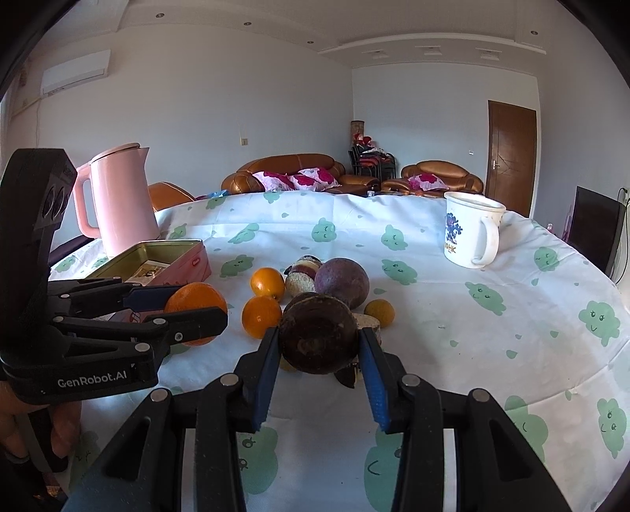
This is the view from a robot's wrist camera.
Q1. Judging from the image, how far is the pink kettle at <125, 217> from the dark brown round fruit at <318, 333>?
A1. About 0.468 m

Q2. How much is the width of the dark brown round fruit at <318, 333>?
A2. About 0.038 m

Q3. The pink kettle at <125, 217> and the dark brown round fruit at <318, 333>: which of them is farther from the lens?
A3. The pink kettle

